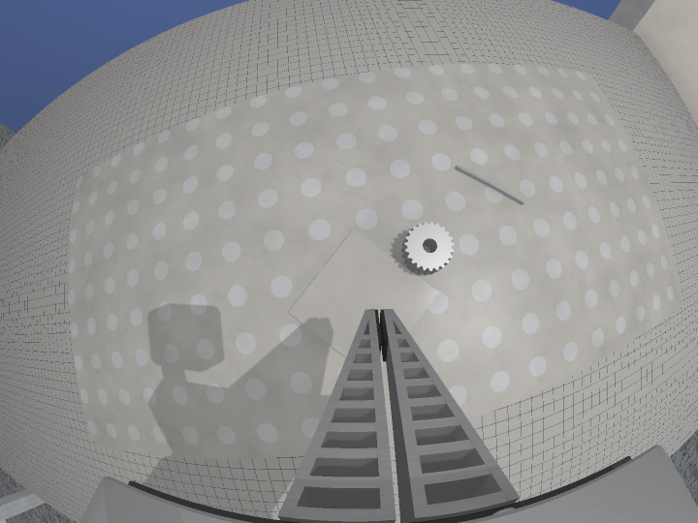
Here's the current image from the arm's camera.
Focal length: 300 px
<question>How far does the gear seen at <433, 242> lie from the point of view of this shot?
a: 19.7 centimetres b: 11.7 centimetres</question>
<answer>a: 19.7 centimetres</answer>
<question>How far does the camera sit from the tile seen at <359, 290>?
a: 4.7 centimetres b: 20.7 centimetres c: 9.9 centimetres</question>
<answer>b: 20.7 centimetres</answer>
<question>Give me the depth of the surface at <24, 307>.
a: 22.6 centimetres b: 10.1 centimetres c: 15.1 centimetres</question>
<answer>a: 22.6 centimetres</answer>
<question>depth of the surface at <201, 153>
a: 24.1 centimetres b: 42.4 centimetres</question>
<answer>a: 24.1 centimetres</answer>
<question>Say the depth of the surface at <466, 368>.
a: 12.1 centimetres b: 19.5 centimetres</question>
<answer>b: 19.5 centimetres</answer>
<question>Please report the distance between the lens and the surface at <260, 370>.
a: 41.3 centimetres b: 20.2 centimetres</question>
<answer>b: 20.2 centimetres</answer>
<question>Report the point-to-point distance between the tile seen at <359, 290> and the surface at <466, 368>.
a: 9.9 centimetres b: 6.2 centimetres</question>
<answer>a: 9.9 centimetres</answer>
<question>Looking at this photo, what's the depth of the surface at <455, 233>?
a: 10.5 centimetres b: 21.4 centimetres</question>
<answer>b: 21.4 centimetres</answer>
